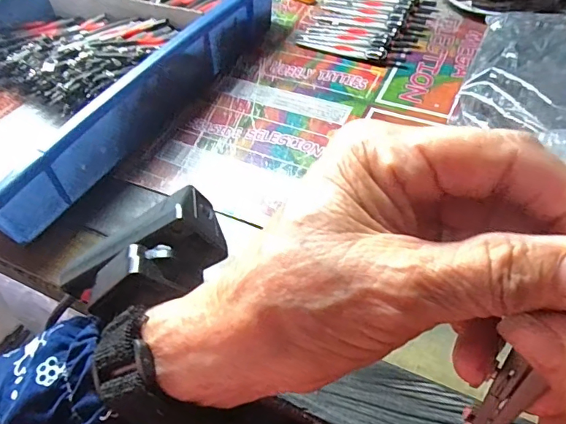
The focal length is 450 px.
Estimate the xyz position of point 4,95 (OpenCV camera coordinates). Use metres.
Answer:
(-0.329, -0.138, 0.509)

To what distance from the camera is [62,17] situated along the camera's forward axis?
549mm

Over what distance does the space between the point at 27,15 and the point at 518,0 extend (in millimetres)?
585

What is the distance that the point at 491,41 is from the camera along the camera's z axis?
48.0 cm

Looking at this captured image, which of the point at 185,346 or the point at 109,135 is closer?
the point at 185,346

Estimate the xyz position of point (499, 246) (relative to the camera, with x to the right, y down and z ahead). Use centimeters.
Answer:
(5.6, 0.9, 12.5)

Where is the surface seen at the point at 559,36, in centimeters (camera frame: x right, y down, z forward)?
(24.9, -16.0, 43.7)

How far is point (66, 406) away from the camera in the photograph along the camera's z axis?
0.520ft

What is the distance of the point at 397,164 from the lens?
0.130 m

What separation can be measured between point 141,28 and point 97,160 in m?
0.162

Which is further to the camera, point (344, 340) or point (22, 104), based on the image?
point (22, 104)

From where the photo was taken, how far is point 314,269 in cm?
12.3

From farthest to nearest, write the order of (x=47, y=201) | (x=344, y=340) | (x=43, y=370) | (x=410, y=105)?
(x=410, y=105), (x=47, y=201), (x=43, y=370), (x=344, y=340)

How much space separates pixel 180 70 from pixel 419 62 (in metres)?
0.261

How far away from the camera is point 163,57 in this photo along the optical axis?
428mm

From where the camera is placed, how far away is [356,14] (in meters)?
0.568

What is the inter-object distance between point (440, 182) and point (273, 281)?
0.055m

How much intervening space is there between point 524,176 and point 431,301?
0.043 m

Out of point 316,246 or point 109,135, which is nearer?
point 316,246

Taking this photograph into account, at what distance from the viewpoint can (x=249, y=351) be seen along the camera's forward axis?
0.128 m

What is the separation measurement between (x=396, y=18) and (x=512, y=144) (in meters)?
0.477

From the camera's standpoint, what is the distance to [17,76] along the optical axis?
49.7cm

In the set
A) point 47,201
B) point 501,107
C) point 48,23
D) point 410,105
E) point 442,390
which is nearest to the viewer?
point 442,390
